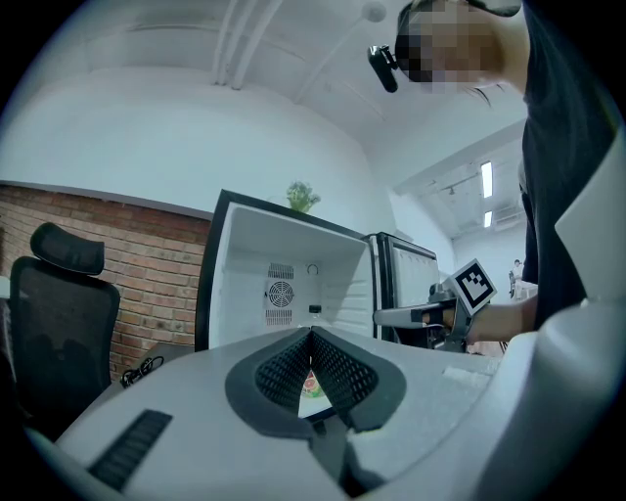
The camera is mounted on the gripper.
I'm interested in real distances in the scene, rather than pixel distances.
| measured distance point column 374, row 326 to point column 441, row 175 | 1699 millimetres |
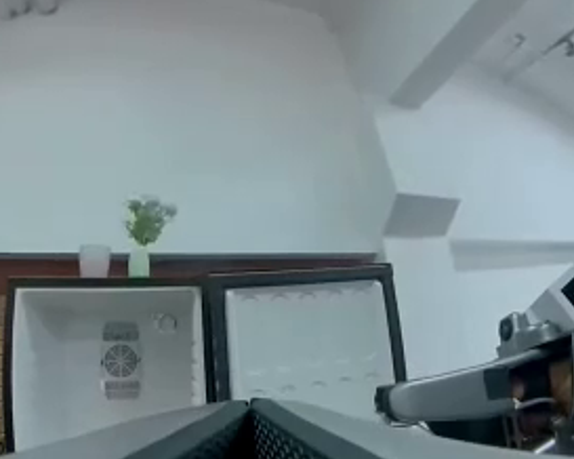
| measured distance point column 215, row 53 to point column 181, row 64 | 200 millimetres |
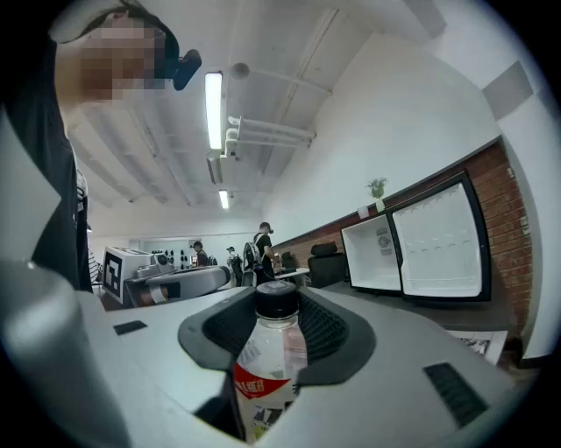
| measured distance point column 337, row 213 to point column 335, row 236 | 399 millimetres |
